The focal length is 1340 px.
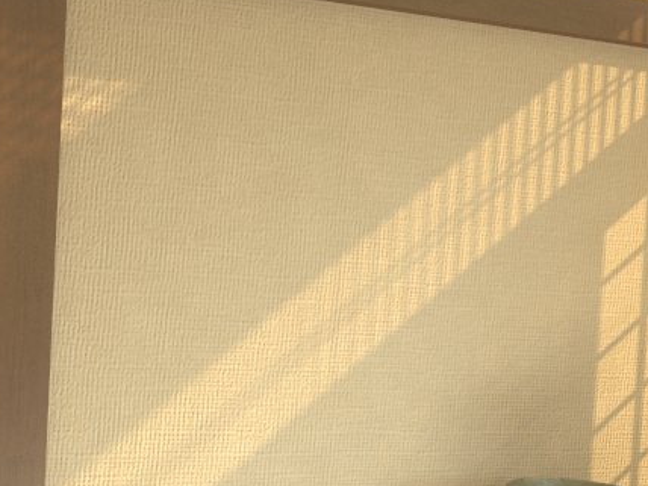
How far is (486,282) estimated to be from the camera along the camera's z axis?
4256mm

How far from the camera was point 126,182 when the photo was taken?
3.87 metres

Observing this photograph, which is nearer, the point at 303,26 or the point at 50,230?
the point at 50,230

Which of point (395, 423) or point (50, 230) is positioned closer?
point (50, 230)

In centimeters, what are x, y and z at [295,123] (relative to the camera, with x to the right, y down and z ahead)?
(-8, -35, 404)

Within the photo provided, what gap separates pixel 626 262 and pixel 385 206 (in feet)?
2.92

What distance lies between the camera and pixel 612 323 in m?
4.42

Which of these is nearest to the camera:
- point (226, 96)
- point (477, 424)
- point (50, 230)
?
point (50, 230)

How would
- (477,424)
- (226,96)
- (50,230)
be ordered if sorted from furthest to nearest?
(477,424), (226,96), (50,230)

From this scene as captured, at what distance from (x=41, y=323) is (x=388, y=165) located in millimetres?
1141

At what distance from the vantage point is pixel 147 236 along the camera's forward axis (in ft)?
12.8

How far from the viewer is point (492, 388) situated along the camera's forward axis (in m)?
4.26

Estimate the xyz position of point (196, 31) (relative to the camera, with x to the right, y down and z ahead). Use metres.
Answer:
(-0.36, -0.60, 3.94)

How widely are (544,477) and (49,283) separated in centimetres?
171

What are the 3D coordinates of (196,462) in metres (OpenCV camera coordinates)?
(-0.37, 0.64, 3.94)

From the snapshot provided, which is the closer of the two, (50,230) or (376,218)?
(50,230)

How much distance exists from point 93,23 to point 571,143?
1.56 m

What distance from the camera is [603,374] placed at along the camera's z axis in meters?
4.40

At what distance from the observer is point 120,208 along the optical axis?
3867 millimetres

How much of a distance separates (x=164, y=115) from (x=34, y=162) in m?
0.40

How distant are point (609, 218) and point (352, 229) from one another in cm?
92

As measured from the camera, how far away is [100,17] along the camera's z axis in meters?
3.85

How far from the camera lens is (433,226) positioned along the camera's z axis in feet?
13.8
